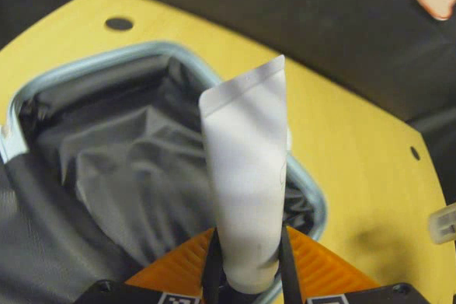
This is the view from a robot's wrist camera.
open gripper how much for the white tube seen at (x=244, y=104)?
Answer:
29 millimeters, roughly.
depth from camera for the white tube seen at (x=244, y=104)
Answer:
About 82 millimeters from the camera.
